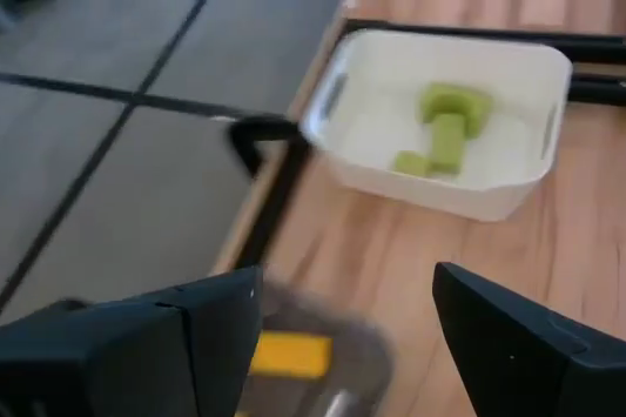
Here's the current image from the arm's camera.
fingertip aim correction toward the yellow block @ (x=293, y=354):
left 1 inch; down 6 inches
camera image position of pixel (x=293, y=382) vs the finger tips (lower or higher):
lower
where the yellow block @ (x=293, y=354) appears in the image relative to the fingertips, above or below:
below
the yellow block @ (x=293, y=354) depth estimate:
12 inches
